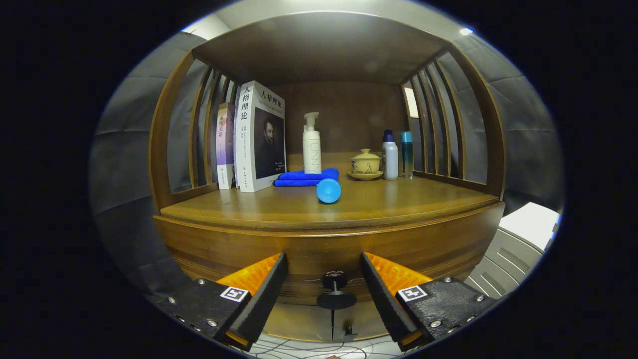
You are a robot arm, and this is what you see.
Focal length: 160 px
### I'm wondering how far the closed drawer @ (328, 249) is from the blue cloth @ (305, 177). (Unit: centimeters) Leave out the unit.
22.7

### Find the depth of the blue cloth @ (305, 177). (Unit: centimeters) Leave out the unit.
34.4

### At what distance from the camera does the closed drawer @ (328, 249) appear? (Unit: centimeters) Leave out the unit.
13.9

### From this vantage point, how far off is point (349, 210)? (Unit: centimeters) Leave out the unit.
17.3

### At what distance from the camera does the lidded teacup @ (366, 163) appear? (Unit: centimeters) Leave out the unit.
35.7

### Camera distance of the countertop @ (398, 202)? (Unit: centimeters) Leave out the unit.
18.8

